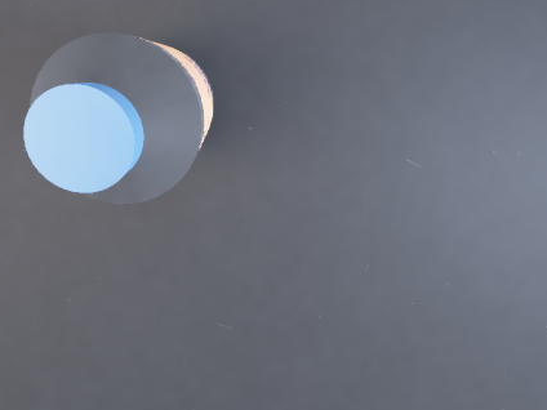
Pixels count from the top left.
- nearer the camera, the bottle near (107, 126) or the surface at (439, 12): the bottle near (107, 126)
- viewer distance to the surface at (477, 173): 28.1 centimetres
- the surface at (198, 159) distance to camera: 26.5 centimetres
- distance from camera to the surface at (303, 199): 27.7 centimetres
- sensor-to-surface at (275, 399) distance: 31.7 centimetres
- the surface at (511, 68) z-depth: 26.4 centimetres
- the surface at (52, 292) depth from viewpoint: 28.1 centimetres
